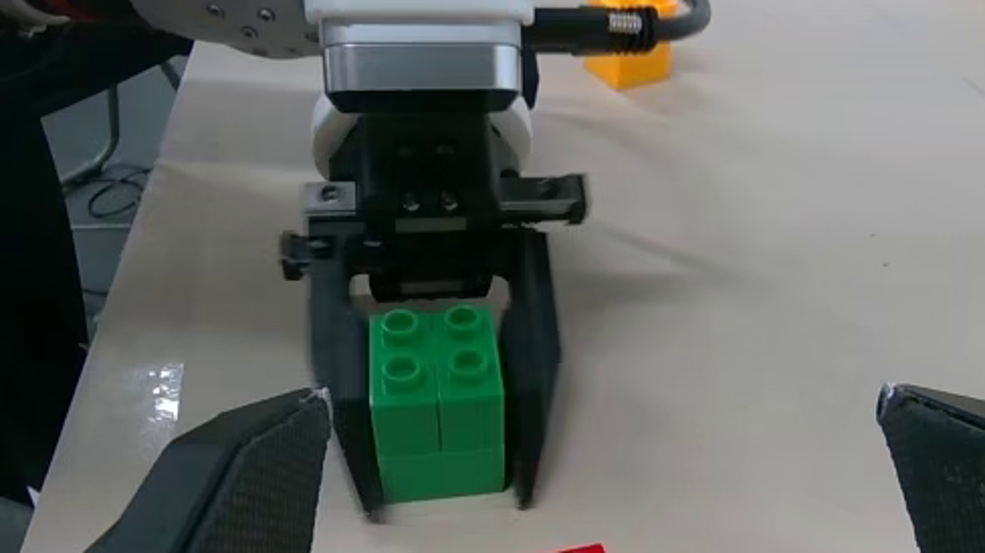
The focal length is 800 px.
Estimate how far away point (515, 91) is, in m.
0.190
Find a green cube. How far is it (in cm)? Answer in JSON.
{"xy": [447, 380], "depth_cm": 18.2}
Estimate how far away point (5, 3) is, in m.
0.247
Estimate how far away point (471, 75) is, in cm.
18.4
